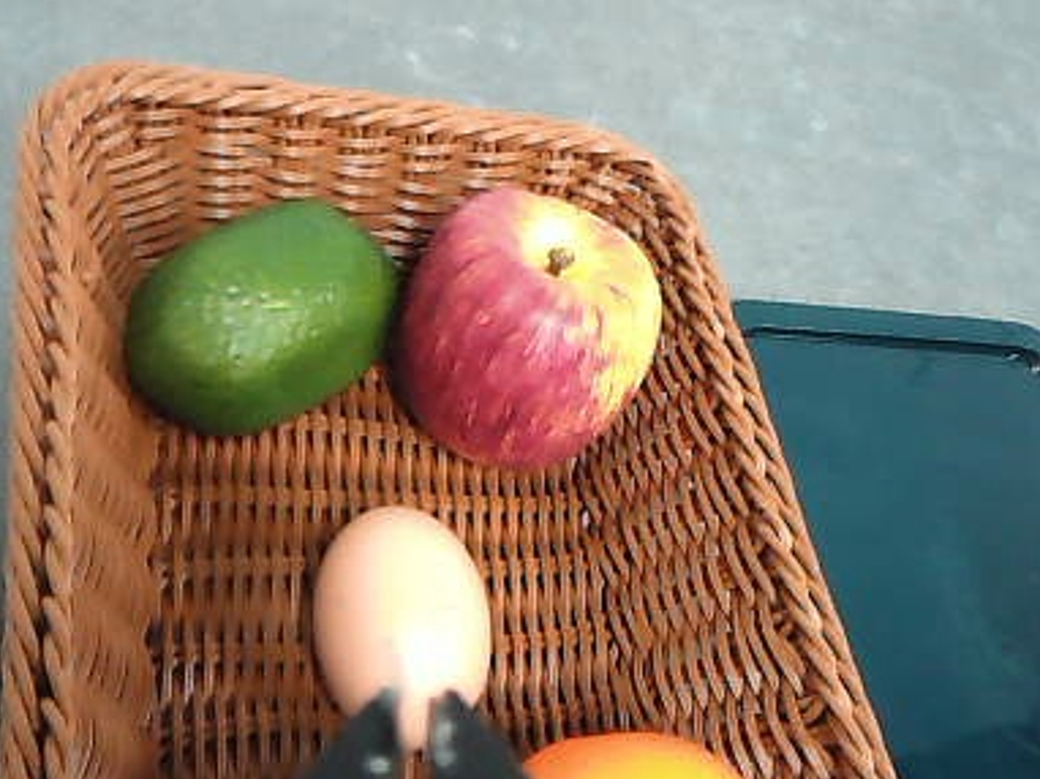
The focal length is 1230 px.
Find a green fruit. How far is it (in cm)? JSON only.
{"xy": [262, 314], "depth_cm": 30.9}
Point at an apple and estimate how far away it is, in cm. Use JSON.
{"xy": [529, 325], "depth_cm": 31.7}
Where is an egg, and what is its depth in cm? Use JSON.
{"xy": [401, 600], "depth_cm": 29.4}
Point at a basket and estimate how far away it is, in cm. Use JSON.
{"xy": [660, 600], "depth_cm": 34.4}
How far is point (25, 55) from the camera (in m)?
0.418
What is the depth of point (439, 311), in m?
0.327
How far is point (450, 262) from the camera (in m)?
0.326
